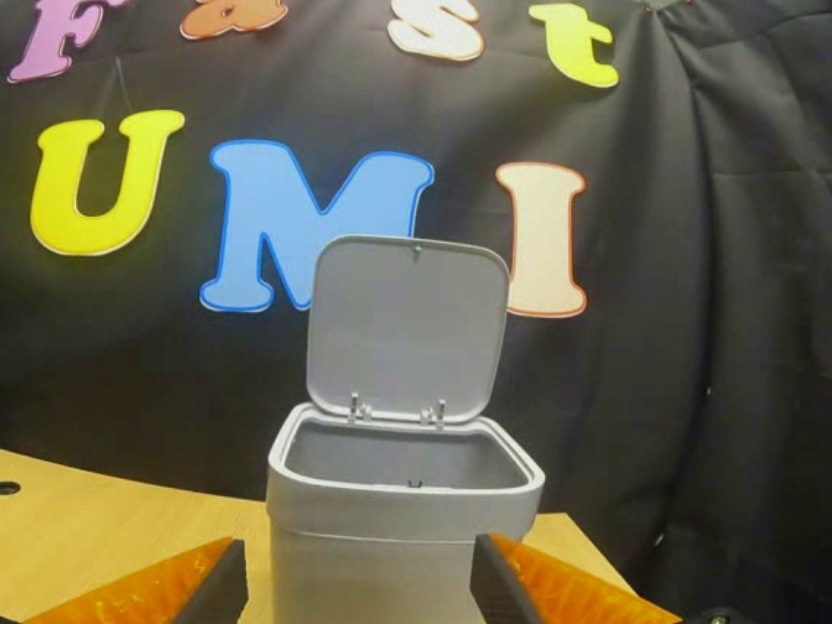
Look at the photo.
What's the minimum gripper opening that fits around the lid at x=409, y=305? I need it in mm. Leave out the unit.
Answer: 198
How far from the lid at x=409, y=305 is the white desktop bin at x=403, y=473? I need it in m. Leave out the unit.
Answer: 0.205
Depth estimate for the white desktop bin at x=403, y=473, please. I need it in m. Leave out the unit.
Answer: 0.490
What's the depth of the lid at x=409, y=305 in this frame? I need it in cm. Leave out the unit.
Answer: 45.3
